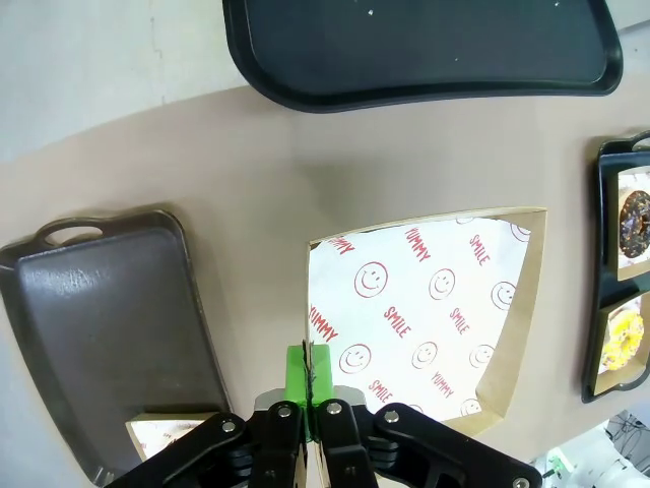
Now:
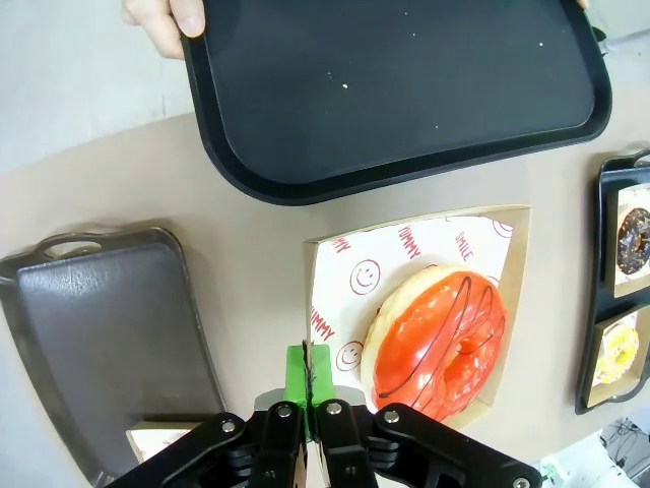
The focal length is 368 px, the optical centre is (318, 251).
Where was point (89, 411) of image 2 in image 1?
[89, 404]
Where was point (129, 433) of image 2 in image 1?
[129, 425]
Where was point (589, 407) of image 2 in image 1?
[596, 395]
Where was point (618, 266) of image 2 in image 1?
[620, 249]
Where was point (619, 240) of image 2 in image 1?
[620, 222]
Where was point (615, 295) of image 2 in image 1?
[619, 278]
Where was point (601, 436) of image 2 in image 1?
[607, 430]
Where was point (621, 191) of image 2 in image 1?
[620, 174]
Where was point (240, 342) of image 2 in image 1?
[243, 328]
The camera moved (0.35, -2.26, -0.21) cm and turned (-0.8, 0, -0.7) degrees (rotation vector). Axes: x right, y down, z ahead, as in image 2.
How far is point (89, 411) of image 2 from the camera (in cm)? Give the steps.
Same point in image 1: (89, 404)
Lens distortion: too large to triangulate
Depth by eye ≈ 39.9 cm
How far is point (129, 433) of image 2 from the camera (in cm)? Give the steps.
Same point in image 1: (129, 425)
Lens distortion: too large to triangulate
Depth by eye ≈ 38.1 cm
